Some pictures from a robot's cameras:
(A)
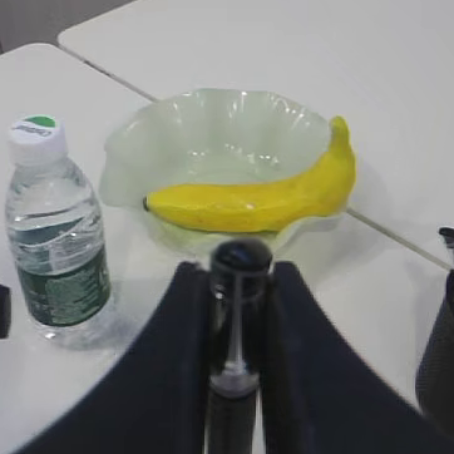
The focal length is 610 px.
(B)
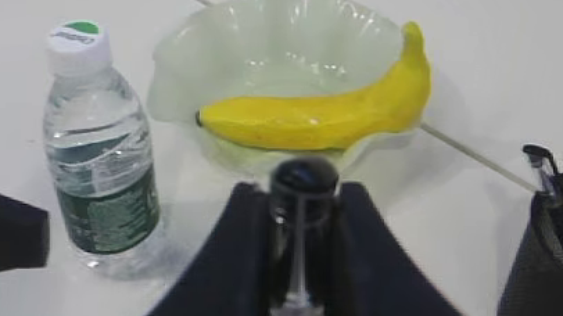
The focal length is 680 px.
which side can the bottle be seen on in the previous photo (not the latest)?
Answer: left
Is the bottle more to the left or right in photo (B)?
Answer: left
